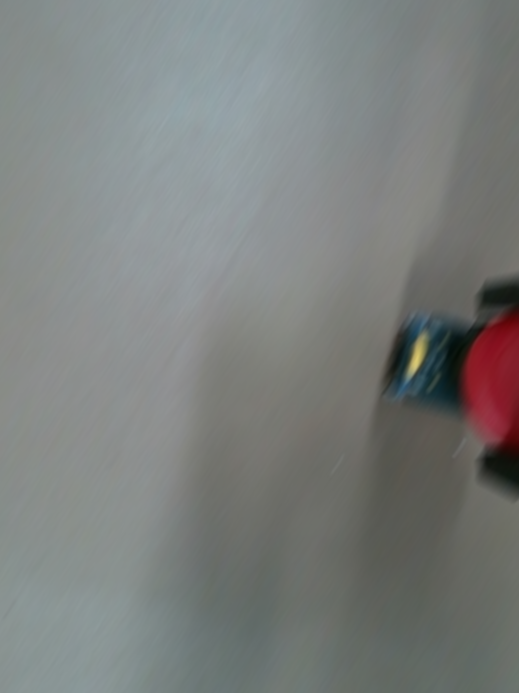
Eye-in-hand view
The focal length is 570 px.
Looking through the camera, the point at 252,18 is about 21.6 cm away.
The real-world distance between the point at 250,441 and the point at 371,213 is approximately 10.0 cm.
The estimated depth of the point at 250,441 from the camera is 21.3 cm.
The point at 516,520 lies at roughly 22.4 cm from the camera.
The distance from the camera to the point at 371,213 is 21.9 cm.
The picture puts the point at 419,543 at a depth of 21.9 cm.
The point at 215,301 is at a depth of 21.3 cm.
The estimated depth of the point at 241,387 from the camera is 21.3 cm.
